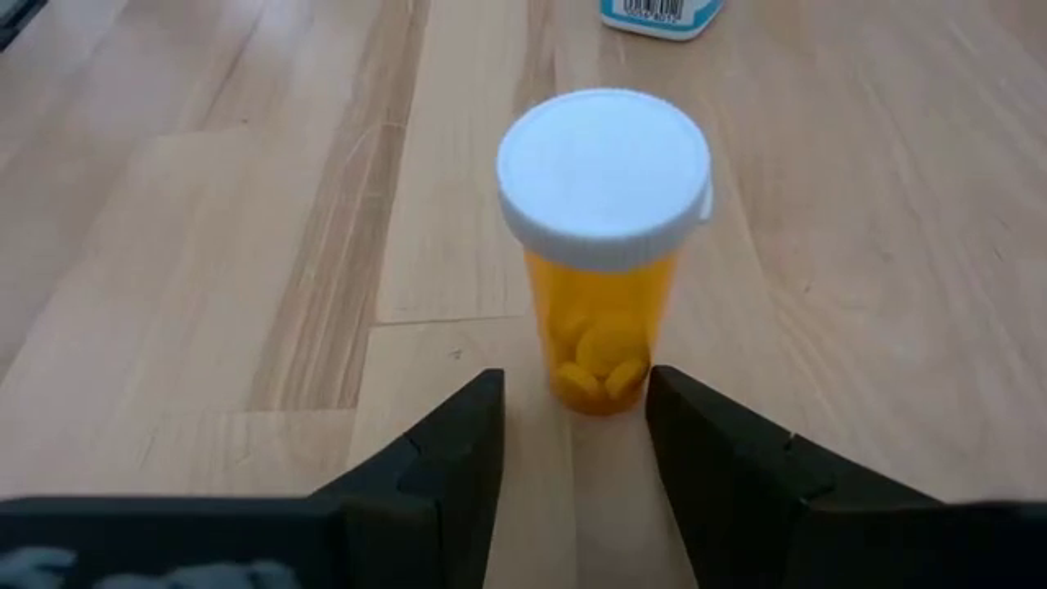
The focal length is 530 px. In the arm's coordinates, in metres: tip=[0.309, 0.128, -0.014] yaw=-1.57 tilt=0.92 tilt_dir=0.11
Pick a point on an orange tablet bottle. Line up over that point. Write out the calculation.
Orange tablet bottle: pixel (604, 246)
Where the gripper would land: (577, 387)
Offset right in the picture ≈ 0.006 m
Offset up in the picture ≈ -0.002 m
Picture right, in the arm's axes = (cos(yaw), sin(yaw)) = (cos(-1.57), sin(-1.57)) = (0.001, -1.000)
Picture up, in the arm's axes = (-sin(yaw), cos(yaw)) = (1.000, 0.001)
Move = offset right * picture right + offset up * picture up = 0.006 * (0.001, -1.000) + (-0.002) * (1.000, 0.001) = (-0.002, -0.006) m
Target = tip + move = (0.309, 0.128) + (-0.002, -0.006) = (0.307, 0.122) m
Distance to move = sqrt((-0.002)^2 + (-0.006)^2) = 0.006 m
Already lined up (within 0.02 m)? 0.006 < 0.02, so yes
